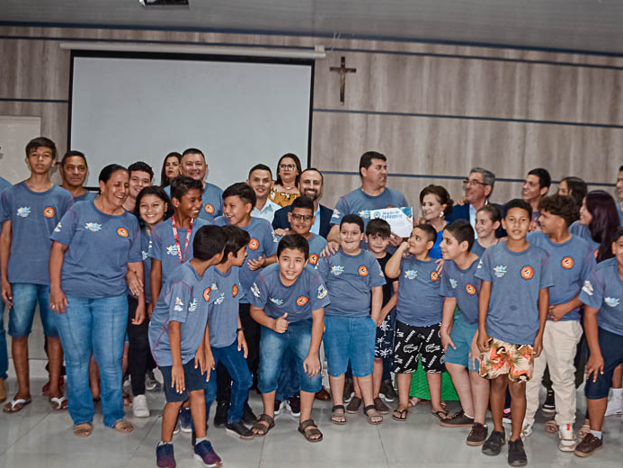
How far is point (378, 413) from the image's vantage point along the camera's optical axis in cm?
363

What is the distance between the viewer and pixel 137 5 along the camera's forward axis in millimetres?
6580

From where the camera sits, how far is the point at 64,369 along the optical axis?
158 inches

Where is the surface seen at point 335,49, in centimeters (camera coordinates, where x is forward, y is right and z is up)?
(726, 30, 221)

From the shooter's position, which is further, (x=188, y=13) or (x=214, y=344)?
(x=188, y=13)

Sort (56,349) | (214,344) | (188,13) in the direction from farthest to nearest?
(188,13) > (56,349) > (214,344)

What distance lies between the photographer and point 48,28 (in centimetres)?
740

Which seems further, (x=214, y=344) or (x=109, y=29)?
(x=109, y=29)

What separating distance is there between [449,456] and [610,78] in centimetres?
602

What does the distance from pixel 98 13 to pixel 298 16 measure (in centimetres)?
221

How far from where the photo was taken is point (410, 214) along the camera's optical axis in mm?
3887

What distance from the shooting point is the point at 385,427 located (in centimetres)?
350

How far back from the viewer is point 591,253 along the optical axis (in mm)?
3241

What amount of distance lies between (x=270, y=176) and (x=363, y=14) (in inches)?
124

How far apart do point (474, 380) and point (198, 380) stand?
5.07 feet

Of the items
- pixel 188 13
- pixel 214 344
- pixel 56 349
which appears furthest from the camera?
pixel 188 13

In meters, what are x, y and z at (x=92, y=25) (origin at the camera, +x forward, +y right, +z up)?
(7.36, -2.55, 2.43)

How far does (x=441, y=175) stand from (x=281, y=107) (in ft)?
6.96

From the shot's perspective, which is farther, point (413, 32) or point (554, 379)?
point (413, 32)

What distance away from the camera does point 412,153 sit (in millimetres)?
7329

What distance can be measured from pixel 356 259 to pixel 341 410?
912 millimetres

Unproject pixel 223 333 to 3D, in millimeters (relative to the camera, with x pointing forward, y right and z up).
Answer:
(3152, -450, -513)

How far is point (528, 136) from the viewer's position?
7.30 metres
